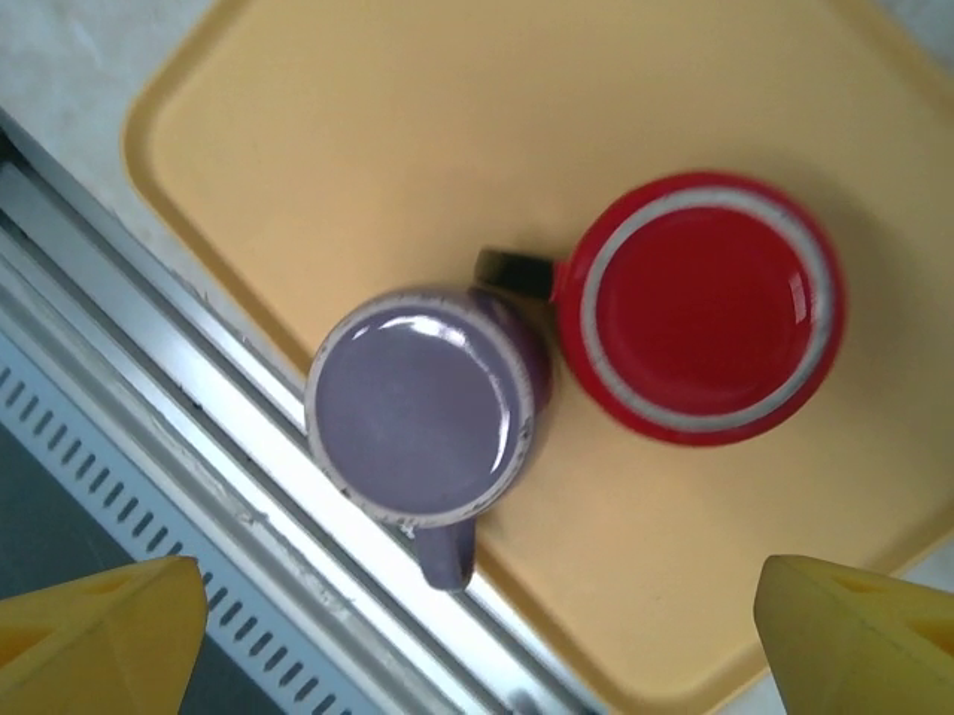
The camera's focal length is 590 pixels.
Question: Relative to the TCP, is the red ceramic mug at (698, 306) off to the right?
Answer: Yes

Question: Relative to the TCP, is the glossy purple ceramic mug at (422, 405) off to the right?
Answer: No

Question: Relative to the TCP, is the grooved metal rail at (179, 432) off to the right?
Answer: No

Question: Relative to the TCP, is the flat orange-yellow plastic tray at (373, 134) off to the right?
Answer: No

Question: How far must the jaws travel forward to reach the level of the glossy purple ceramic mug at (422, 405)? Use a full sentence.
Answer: Along the gripper's pointing direction, the glossy purple ceramic mug at (422, 405) lies ahead of the fingertips by 90 millimetres.

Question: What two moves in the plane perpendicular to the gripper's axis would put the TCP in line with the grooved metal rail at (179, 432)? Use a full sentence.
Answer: Aligning the claw with the grooved metal rail at (179, 432) in gripper coordinates takes 149 millimetres to the left and 86 millimetres down.

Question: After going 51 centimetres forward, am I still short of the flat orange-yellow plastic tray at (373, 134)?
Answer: No

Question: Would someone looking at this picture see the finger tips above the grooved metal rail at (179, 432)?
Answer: No.

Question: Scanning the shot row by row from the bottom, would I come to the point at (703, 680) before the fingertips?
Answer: Yes.

